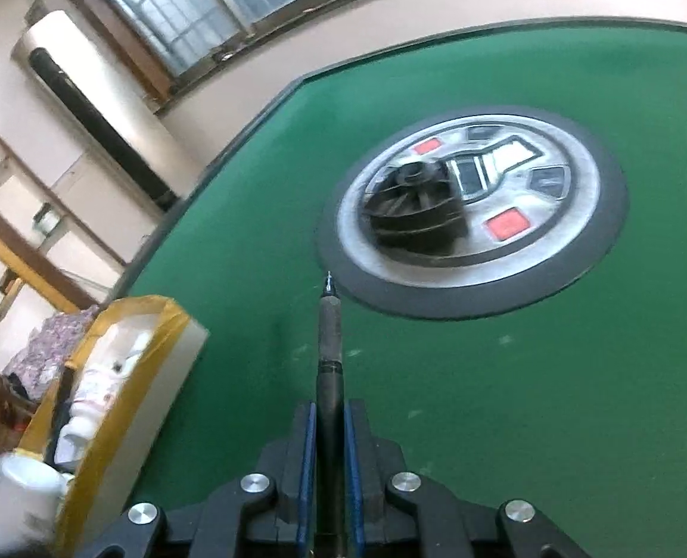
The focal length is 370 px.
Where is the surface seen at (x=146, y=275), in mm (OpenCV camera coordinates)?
(-248, -9, 415)

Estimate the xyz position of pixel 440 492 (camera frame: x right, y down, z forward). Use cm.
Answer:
(2.1, 4.4, 6.6)

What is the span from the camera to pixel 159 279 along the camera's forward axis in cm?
38.3

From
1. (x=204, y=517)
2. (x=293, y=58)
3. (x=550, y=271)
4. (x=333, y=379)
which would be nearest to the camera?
(x=204, y=517)

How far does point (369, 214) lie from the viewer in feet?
0.761

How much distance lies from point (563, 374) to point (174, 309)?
0.235 meters

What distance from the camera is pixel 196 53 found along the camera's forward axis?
1.572 metres

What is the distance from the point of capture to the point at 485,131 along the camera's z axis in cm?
27.1

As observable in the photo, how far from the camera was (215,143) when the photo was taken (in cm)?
177.3

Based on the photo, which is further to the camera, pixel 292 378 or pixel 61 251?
pixel 61 251

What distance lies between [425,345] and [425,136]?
0.211 meters

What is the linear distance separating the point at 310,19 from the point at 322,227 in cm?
128.6

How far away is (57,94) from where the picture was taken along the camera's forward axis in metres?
1.159

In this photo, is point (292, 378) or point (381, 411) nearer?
point (381, 411)

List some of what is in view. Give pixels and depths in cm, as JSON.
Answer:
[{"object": "black pen", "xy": [329, 390], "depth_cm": 11.2}, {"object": "green felt table", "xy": [511, 390], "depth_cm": 14.0}]

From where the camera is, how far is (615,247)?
154 mm

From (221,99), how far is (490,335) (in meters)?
1.783

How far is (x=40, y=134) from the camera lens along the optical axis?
4.431 feet
